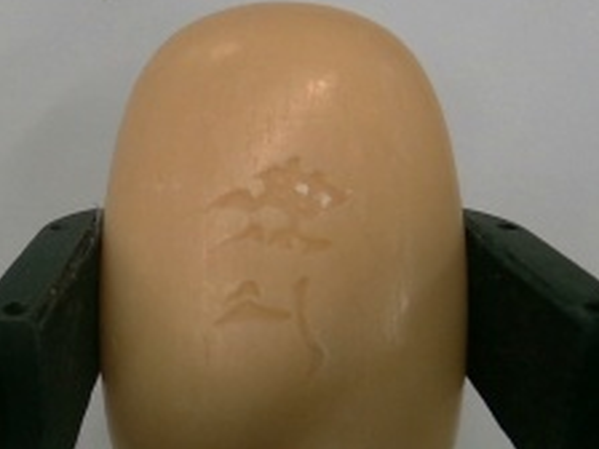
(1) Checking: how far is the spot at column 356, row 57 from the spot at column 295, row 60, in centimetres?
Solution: 0.9 centimetres.
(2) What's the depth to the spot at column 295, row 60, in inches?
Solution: 3.2 inches.
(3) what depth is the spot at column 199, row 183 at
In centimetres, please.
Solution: 7.7 centimetres.
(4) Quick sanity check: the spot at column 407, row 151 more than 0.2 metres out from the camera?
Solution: No.
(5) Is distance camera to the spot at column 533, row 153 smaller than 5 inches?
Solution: No.
